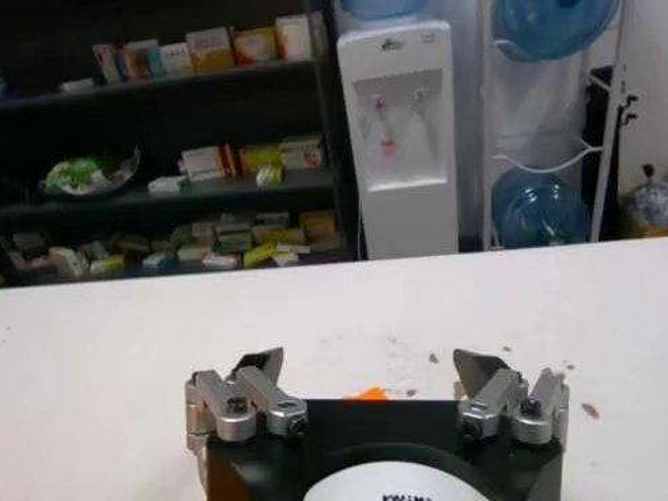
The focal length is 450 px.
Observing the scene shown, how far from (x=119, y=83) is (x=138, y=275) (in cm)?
75.1

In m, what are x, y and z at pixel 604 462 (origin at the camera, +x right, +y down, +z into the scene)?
(0.133, 0.104, 0.212)

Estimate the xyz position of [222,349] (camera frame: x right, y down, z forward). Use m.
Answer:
(-0.083, 0.074, 0.335)

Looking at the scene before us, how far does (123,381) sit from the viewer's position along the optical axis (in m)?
0.324

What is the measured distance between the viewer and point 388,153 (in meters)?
1.326

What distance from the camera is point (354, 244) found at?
1740 mm

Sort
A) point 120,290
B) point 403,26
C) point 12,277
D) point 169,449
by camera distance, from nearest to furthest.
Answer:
point 169,449
point 120,290
point 403,26
point 12,277

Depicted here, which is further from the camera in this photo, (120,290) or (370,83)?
(370,83)

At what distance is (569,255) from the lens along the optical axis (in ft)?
1.173

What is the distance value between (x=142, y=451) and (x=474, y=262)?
27.8 centimetres

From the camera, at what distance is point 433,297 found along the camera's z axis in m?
0.343

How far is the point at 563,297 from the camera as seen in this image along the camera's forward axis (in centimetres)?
31.6

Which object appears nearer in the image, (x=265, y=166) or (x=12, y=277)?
(x=265, y=166)

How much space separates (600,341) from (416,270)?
0.481ft

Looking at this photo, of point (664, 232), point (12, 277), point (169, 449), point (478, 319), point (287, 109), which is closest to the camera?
point (169, 449)

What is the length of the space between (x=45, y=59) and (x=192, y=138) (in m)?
0.603

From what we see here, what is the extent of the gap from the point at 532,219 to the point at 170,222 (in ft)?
4.675

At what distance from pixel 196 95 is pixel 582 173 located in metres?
1.382

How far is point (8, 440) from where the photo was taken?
296 millimetres

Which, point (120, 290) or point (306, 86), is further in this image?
point (306, 86)

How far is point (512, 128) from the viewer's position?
62.63 inches

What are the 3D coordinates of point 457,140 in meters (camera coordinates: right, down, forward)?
(0.452, -0.398, 1.607)

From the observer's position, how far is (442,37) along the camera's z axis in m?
1.130
